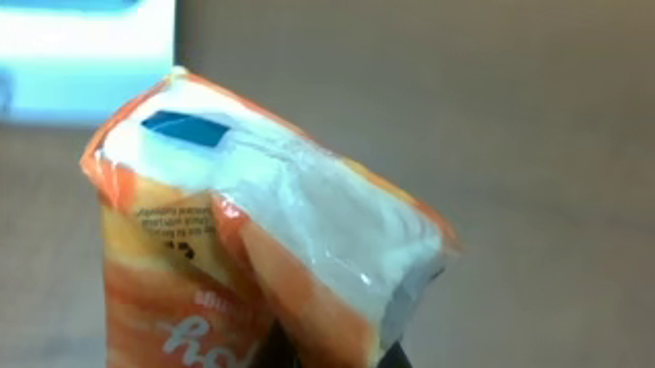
Guess how far the spot at pixel 302,120 is from the lens. In cm, please. Number only.
31.4

What's the depth of the spot at pixel 187,97 in this frame (cm)? Number only.
9.7

how far away is the spot at pixel 302,120 from the spot at pixel 370,354
In cm, please. Number only.
23.9

The spot at pixel 364,348 or the spot at pixel 83,27, farther from camera?
spot at pixel 83,27

In this picture, how far from the camera is the spot at pixel 370,354 (cm)? Number only.
8.1

Please identify which of the spot at pixel 306,329 and the spot at pixel 450,50 is nearest the camera.
spot at pixel 306,329

how far apart the spot at pixel 450,50 and the spot at pixel 83,27
In cm, please. Number only.
17.7

